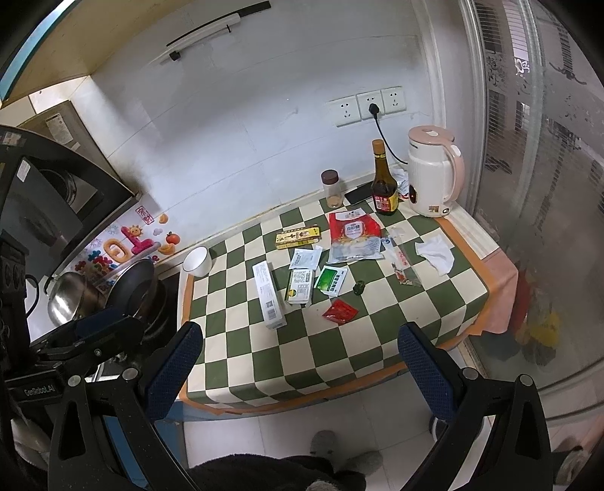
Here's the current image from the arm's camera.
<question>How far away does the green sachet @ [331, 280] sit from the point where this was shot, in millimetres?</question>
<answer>Depth: 621 millimetres.</answer>
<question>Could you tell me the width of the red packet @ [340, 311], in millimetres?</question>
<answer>It's about 65 millimetres across.</answer>
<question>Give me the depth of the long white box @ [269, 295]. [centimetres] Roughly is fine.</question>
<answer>Maybe 64 centimetres.</answer>
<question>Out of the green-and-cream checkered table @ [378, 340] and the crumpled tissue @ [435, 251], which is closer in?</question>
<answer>The green-and-cream checkered table, I think.</answer>
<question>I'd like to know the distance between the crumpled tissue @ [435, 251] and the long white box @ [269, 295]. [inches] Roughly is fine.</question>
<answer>19 inches</answer>
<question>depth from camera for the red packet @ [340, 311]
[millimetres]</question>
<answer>554 millimetres from the camera.</answer>
